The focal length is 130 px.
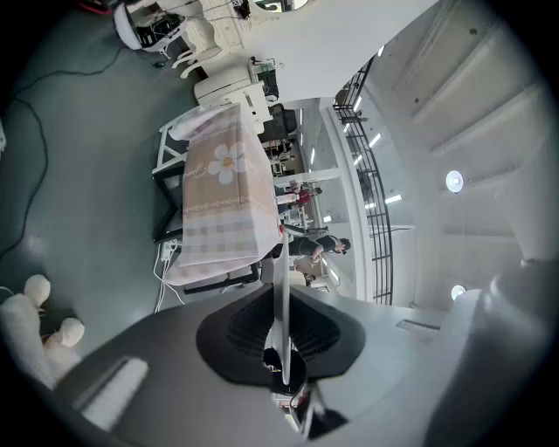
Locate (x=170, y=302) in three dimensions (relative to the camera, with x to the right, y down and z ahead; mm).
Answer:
(-724, 544, 648)

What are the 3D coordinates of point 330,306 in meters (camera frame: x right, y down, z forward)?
(0.030, 0.051, 0.067)

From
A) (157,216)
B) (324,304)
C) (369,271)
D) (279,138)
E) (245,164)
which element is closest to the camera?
(324,304)

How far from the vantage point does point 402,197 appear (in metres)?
3.24

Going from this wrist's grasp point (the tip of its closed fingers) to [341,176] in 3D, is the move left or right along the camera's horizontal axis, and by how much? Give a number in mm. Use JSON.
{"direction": "right", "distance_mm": 1688}

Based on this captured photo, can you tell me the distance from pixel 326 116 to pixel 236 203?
4693 millimetres

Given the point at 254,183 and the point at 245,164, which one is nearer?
the point at 245,164

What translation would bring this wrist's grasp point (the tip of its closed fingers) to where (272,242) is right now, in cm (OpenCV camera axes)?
(-4.6, 5.6, 56.5)

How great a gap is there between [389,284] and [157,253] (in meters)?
5.26

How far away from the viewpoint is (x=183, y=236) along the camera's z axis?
1.562 ft

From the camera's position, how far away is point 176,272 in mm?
445

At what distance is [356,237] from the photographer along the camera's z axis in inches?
127.89

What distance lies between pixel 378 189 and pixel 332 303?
4593 mm

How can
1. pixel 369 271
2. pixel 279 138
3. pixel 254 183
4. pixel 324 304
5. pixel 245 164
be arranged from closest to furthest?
pixel 324 304
pixel 245 164
pixel 254 183
pixel 279 138
pixel 369 271

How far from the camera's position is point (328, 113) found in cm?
338.8

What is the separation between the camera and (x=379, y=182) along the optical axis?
3362 mm

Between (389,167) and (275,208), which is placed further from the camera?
(389,167)

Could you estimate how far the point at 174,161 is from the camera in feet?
2.05

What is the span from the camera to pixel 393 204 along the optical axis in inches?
133.29

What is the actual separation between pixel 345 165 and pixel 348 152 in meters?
0.42

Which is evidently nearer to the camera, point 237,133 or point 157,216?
point 237,133

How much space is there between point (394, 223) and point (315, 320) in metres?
4.90

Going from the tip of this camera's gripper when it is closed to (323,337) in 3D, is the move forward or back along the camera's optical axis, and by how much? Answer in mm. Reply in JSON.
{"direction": "back", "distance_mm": 52}

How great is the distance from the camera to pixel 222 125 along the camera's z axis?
1.533ft

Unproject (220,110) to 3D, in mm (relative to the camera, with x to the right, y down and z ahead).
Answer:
(-269, -506, 468)

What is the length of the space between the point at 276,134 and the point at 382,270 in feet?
14.66

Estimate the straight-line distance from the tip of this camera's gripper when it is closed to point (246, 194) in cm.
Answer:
38.5
